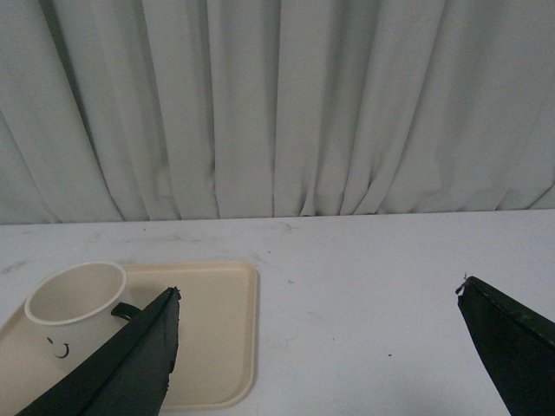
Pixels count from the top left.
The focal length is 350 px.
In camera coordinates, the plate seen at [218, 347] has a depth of sixteen inches.
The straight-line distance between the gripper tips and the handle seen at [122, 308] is twelve inches.
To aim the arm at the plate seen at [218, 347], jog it three inches to the left and ten inches down.
